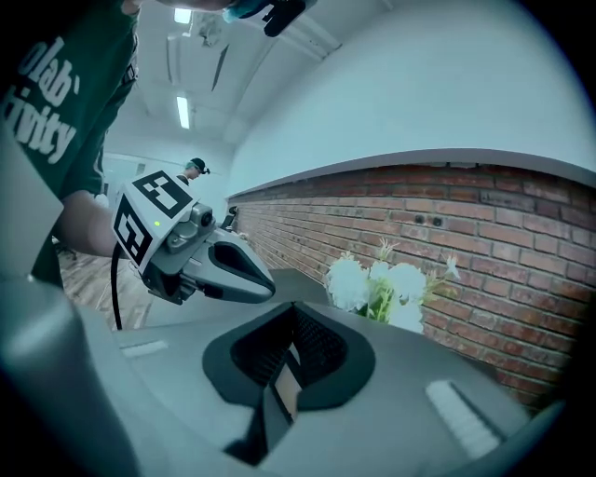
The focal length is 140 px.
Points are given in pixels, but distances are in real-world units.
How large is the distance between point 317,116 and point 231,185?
9.066 feet

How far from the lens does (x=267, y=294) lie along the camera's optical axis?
0.154 meters

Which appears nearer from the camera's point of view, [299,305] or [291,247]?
[299,305]

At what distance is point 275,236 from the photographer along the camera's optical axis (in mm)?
1355

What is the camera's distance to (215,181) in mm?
3488

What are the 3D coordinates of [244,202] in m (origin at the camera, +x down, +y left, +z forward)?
(-0.568, 0.921, 2.413)

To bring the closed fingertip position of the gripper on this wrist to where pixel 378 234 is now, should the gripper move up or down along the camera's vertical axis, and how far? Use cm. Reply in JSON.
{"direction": "up", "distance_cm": 5.3}

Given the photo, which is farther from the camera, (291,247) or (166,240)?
(291,247)

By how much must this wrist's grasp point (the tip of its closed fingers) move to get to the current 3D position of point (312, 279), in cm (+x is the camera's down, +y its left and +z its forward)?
(23.9, -11.3, 76.6)

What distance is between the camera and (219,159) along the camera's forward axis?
11.106 feet

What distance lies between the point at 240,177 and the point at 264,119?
1.074 m

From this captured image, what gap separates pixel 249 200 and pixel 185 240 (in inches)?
88.66

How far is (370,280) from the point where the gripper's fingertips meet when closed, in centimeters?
8.7

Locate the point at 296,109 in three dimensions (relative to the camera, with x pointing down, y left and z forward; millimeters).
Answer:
(-1191, -8, 1084)

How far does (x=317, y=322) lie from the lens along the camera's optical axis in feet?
0.257

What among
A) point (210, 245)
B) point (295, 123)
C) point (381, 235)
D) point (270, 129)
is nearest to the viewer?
point (210, 245)

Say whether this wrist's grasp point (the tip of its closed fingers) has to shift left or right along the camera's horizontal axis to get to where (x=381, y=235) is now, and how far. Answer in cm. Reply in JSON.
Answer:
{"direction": "right", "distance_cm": 39.9}

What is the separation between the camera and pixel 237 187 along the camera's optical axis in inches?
95.99

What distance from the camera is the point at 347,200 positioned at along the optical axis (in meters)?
0.753

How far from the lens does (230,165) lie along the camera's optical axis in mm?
3581

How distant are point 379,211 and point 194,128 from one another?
14.683 ft

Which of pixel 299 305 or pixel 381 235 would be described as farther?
pixel 381 235

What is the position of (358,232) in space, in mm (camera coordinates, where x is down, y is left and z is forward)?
(-9, -318, 685)

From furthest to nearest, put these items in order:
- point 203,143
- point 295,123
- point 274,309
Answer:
point 203,143 > point 295,123 > point 274,309

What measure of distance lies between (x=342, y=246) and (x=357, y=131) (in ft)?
1.975

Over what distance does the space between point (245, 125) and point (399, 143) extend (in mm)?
3394

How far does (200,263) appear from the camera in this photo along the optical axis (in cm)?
13.0
